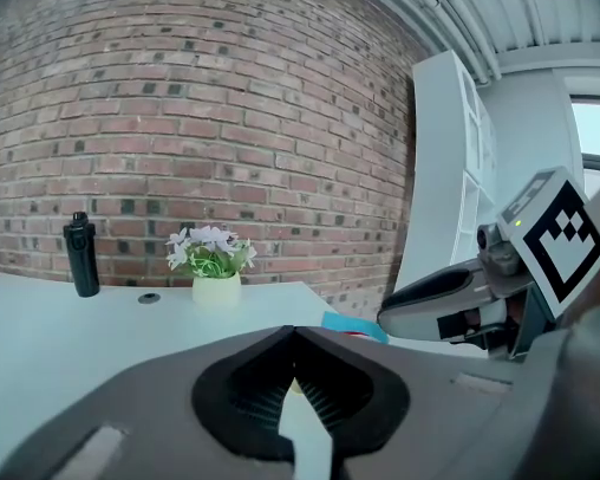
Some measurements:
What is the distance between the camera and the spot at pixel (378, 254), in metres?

0.831 m.

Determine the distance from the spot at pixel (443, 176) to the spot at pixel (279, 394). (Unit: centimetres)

91.3 cm.

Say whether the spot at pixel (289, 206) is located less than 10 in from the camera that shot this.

No.

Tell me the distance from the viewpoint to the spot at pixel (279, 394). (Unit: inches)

3.1 in.

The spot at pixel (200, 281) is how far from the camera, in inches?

14.6 in.

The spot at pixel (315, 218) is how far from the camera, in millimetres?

630 mm.

